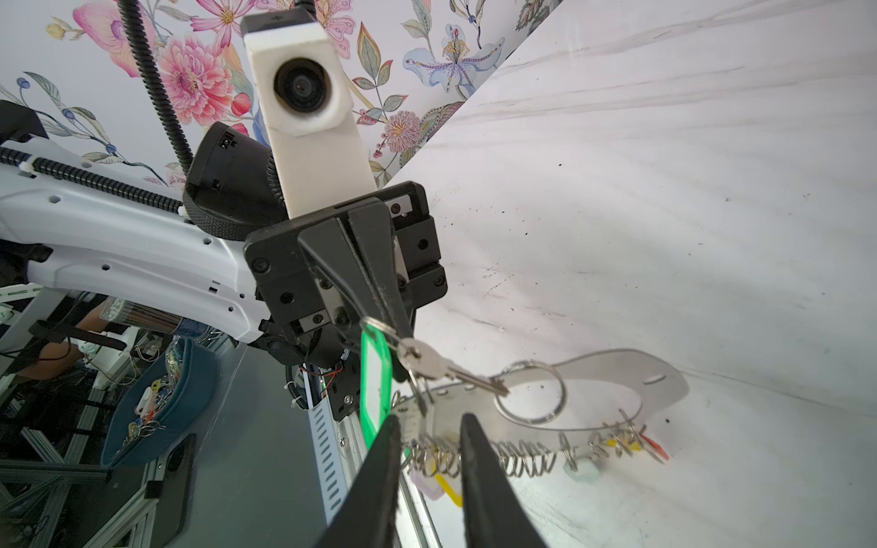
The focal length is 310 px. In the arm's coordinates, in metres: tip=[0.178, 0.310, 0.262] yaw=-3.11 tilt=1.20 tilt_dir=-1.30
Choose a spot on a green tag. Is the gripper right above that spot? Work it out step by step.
Green tag: pixel (376, 364)
Going straight down, the gripper lands at: (577, 484)
Offset right in the image ≈ -0.014 m
Offset up in the image ≈ 0.020 m
Image right, in the arm's axes = (cos(yaw), sin(yaw)) = (cos(-3.11), sin(-3.11)) = (-1.000, -0.032)
Image up, in the arm's axes = (-sin(yaw), cos(yaw)) = (0.032, -1.000)
Move = offset right × image right + offset up × image up = -0.014 × (-1.000, -0.032) + 0.020 × (0.032, -1.000) = (0.015, -0.020) m
Target = tip + move = (0.178, 0.310) + (0.015, -0.020) = (0.193, 0.290) m
Length of the move = √(0.015² + (-0.020)²) = 0.025 m
Lined up (within 0.02 m)? 0.025 ≥ 0.02, so no
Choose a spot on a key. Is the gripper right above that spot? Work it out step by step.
Key: pixel (421, 360)
Going straight down, the gripper lands at: (577, 484)
Offset right in the image ≈ 0.006 m (measured in the arm's xy plane; from this camera angle, the point appears left of the landing spot)
Offset up in the image ≈ 0.017 m
Image right, in the arm's axes = (cos(yaw), sin(yaw)) = (cos(-3.11), sin(-3.11)) = (-1.000, -0.032)
Image up, in the arm's axes = (-sin(yaw), cos(yaw)) = (0.032, -1.000)
Move = offset right × image right + offset up × image up = 0.006 × (-1.000, -0.032) + 0.017 × (0.032, -1.000) = (-0.005, -0.017) m
Target = tip + move = (0.178, 0.310) + (-0.005, -0.017) = (0.173, 0.293) m
Length of the move = √((-0.005)² + (-0.017)²) = 0.018 m
Lined up (within 0.02 m)? 0.018 < 0.02, so yes
